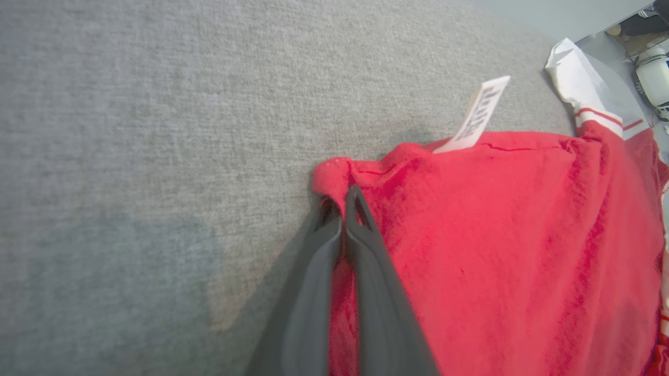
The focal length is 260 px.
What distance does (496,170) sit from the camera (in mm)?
138

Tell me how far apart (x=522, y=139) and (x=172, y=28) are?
0.630 ft

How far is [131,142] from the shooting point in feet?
0.232

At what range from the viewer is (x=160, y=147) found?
0.241 ft

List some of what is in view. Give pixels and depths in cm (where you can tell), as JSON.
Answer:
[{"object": "label", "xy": [478, 117]}, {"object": "red cloth", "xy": [496, 250], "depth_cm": 12.0}]

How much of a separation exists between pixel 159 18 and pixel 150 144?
0.152ft

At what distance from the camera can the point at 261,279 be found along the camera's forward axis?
76 millimetres

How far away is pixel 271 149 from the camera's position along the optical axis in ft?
0.288

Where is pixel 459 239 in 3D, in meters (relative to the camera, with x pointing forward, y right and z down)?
(0.113, 0.056, 0.026)

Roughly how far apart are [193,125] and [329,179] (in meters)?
0.047

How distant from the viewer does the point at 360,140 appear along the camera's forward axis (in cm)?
10.6

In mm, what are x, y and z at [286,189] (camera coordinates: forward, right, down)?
(87, -16, 3)

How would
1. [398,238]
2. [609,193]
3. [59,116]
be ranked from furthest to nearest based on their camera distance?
[609,193]
[398,238]
[59,116]

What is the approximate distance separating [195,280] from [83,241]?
1.12 inches

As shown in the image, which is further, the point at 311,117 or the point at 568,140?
the point at 568,140

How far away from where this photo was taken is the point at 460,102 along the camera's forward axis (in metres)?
0.141

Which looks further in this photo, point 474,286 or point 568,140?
point 568,140

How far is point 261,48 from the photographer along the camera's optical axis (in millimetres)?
97
